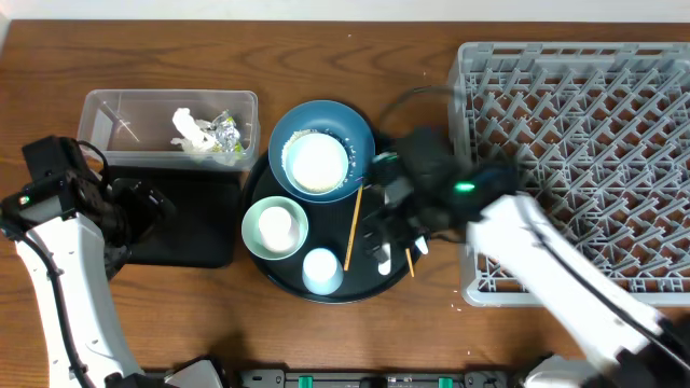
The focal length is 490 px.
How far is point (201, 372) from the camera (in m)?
0.654
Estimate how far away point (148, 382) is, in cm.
40.5
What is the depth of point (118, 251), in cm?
65.6
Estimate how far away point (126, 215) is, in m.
0.636
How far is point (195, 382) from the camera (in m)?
0.623
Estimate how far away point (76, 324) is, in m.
0.417
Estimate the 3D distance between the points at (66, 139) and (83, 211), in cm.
14.3
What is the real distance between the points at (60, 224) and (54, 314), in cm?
8.8
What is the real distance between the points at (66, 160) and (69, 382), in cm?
27.6
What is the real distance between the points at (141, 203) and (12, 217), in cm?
19.7
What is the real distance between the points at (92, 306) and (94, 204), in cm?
12.8
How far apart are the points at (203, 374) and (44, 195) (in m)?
0.312
